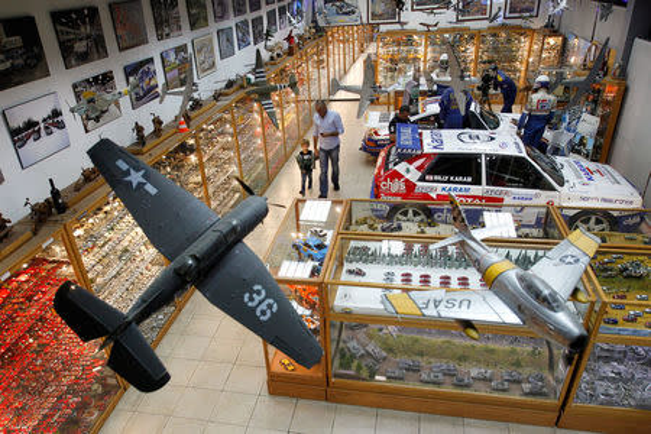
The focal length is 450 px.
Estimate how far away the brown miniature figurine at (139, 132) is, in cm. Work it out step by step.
Edge pixels: (136, 121), (143, 147)
Physical span ~ 33.7 cm
Apparent span = sqrt((143 - 136)**2 + (147 - 121)**2) = 27 px
Depth = focal length * physical span / apparent span = 450 * 33.7 / 27 = 561.7 cm
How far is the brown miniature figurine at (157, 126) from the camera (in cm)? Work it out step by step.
Edge pixels: (154, 113), (157, 136)
Physical span ~ 31.8 cm
Apparent span = sqrt((157 - 154)**2 + (136 - 113)**2) = 23 px
Depth = focal length * physical span / apparent span = 450 * 31.8 / 23 = 622.2 cm
